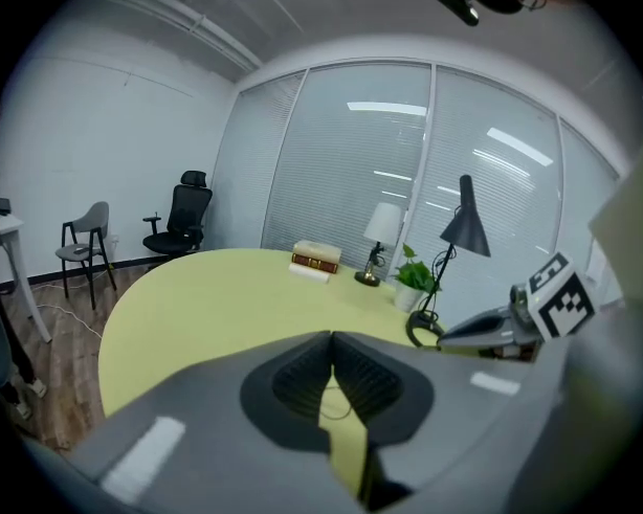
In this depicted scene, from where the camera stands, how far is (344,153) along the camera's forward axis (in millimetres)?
977

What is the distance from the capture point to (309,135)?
3.517 feet

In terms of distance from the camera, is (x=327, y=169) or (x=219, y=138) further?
(x=219, y=138)

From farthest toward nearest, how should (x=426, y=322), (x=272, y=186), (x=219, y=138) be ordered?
(x=219, y=138) > (x=272, y=186) > (x=426, y=322)

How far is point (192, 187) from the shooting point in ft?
4.837

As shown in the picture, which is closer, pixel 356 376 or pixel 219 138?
pixel 356 376

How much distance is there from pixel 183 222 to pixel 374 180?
2.047 metres

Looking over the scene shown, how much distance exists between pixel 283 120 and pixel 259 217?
36.98 inches

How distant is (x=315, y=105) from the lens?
1.011 metres

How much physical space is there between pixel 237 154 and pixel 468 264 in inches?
91.36

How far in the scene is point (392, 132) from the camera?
32.21 inches

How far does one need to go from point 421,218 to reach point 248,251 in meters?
0.990

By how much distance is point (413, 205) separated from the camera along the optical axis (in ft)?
2.743

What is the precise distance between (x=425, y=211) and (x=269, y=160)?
1.333m

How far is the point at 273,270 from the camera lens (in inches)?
24.32

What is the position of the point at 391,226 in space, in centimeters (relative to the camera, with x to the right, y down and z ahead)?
(30.6, -13.3, 65.2)

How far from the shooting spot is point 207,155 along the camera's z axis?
1579mm

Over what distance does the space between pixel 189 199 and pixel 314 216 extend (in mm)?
1590

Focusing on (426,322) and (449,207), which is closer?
(426,322)

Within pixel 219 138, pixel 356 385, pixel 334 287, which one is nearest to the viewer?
pixel 356 385

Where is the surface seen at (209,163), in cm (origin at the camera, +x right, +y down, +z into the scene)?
(-147.4, -121.2, 164.6)

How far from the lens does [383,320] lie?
0.447m

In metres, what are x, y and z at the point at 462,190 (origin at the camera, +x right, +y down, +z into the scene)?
(0.436, -0.206, 0.366)
